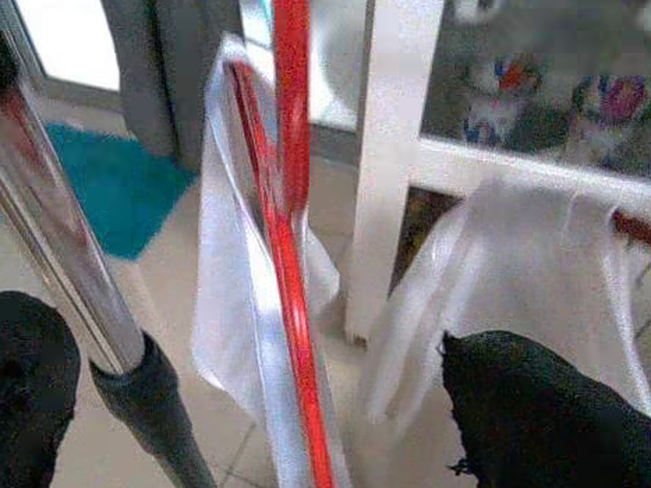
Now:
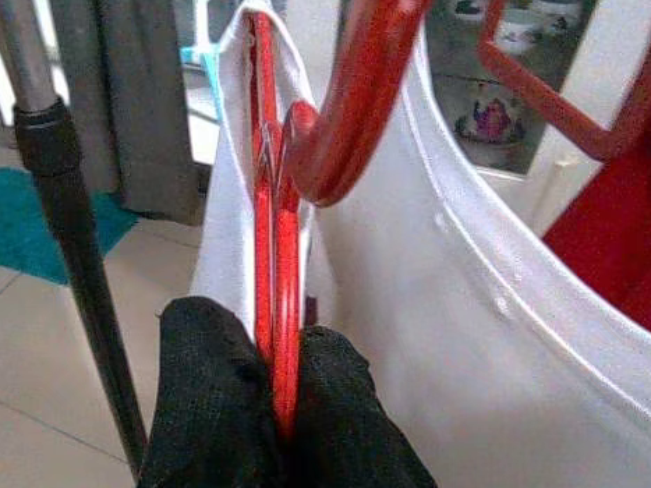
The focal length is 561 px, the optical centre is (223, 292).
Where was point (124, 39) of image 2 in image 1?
out of view
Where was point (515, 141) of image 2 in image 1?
out of view
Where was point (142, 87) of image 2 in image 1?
[197, 47]
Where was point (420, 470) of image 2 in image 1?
on the gripper
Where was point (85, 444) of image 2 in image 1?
hidden
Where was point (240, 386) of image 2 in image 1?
on the gripper
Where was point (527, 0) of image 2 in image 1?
out of view
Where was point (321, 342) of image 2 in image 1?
on the gripper
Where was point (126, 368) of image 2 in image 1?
out of view
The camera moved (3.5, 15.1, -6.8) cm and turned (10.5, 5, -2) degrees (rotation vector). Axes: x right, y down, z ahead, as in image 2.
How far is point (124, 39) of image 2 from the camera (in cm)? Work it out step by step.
Same point in image 1: out of view, so can't triangulate
Estimated depth ≈ 99.1 cm
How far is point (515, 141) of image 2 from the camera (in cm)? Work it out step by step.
Same point in image 1: out of view, so can't triangulate
Estimated depth ≈ 75.8 cm
